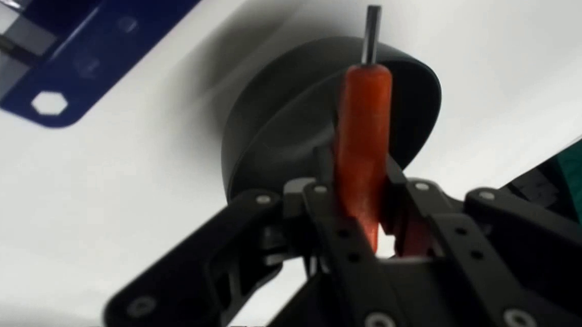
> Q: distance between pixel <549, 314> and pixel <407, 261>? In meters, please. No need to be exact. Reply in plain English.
Taking depth into account, pixel <549, 314> and pixel <407, 261> are 0.03 meters apart.
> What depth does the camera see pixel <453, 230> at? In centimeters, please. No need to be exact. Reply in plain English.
Along the camera's viewing axis, pixel <453, 230> is 10 centimeters out.
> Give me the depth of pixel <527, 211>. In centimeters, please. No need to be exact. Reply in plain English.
Measured from the camera, pixel <527, 211> is 11 centimeters away.
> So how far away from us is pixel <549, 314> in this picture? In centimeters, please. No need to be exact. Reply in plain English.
Pixel <549, 314> is at a depth of 7 centimeters.
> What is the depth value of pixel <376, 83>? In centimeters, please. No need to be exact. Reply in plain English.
From where the picture was taken, pixel <376, 83> is about 14 centimeters away.
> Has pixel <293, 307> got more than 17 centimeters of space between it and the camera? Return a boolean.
false
